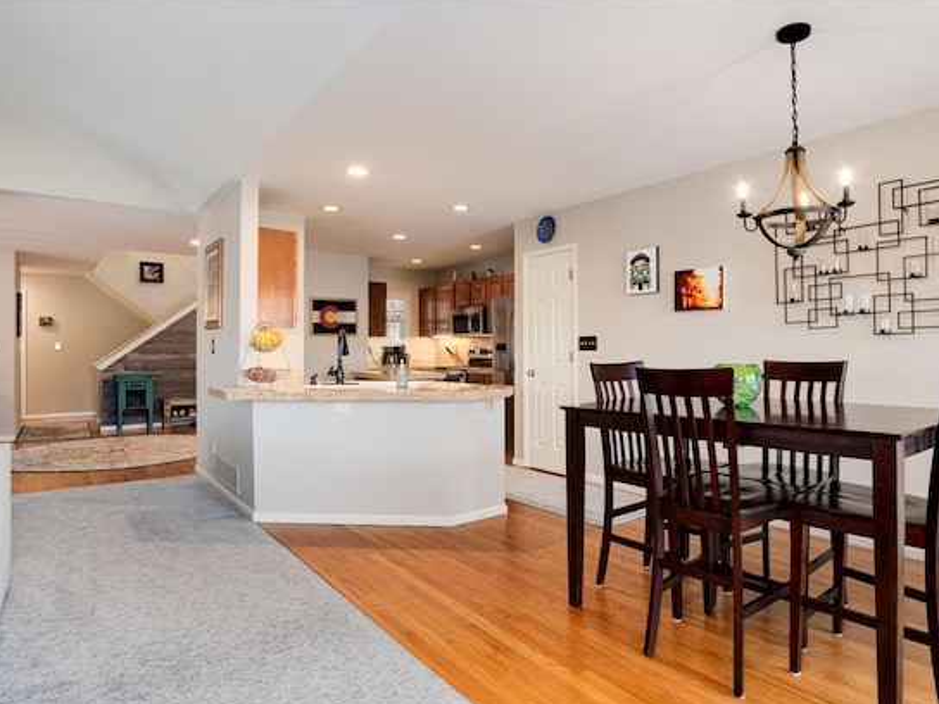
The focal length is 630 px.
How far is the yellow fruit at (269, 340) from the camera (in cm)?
436.3
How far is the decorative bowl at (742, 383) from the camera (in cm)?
260.0
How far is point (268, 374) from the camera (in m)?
4.281
